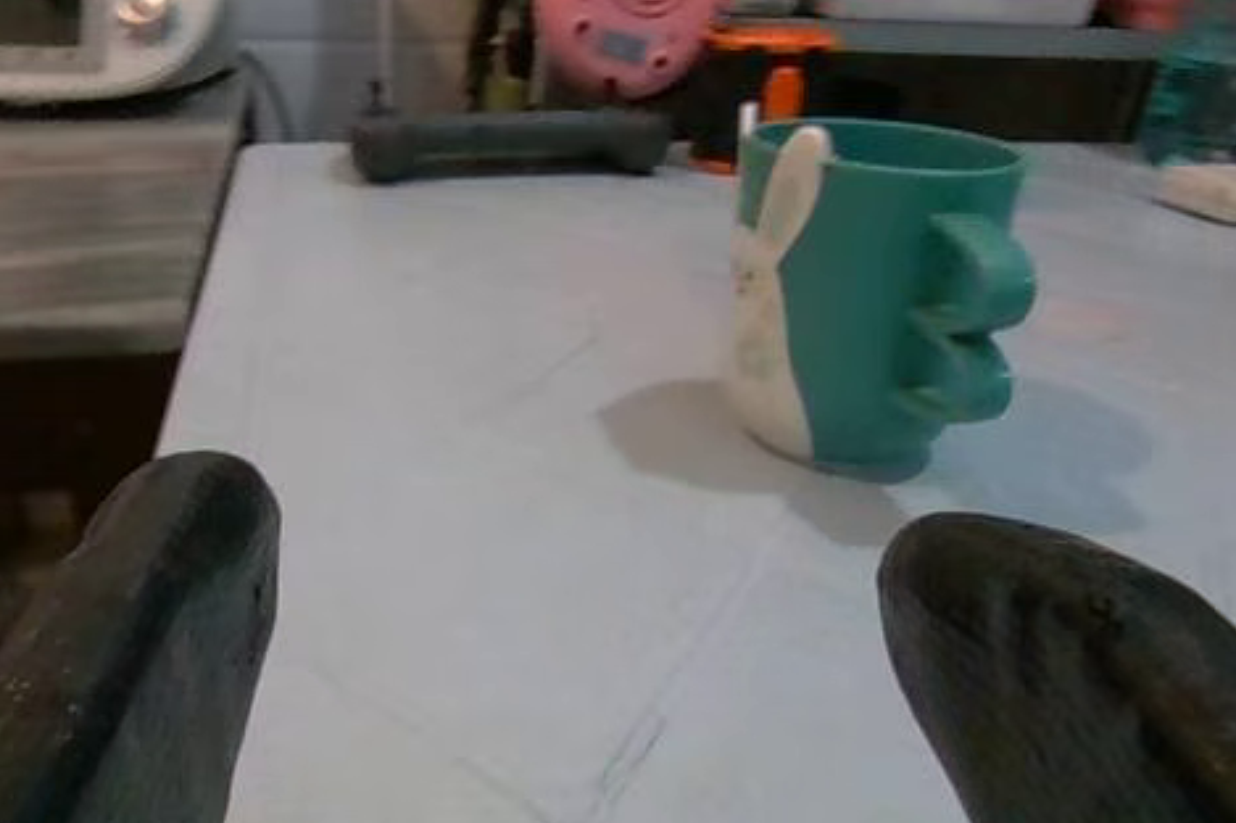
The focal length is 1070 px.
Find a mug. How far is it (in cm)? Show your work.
Pixel: (868, 288)
Endpoints: (735, 291), (1029, 311)
Apparent span = sqrt((1029 - 735)^2 + (311 - 291)^2) = 295 px
Real span: about 8.4 cm
Distance = focal length * real span / apparent span = 1070 * 8.4 / 295 = 30.5 cm
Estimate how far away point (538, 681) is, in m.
0.243
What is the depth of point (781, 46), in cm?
65.2
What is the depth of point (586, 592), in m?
0.275
